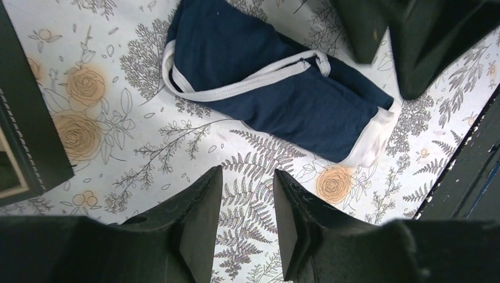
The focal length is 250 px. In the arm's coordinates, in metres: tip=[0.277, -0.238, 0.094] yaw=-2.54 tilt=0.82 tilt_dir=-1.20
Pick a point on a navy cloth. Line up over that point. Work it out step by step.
Navy cloth: at (315, 109)
Spot straight below the gripper: (226, 157)
Error right in the image ≈ 0.074 m
Error up in the image ≈ 0.043 m
Image right, in the arm's axes = (cos(yaw), sin(yaw)) = (cos(-2.54), sin(-2.54)) = (-0.824, -0.566)
Image up, in the arm's axes = (-sin(yaw), cos(yaw)) = (0.566, -0.824)
Move = error right × image right + error up × image up = 0.074 × (-0.824, -0.566) + 0.043 × (0.566, -0.824) = (-0.037, -0.077) m
Goal = tip + move = (0.277, -0.238) + (-0.037, -0.077) = (0.240, -0.315) m
Length of the move = √((-0.037)² + (-0.077)²) = 0.085 m
Lined up to begin with (within 0.02 m)? 0.085 ≥ 0.02, so no
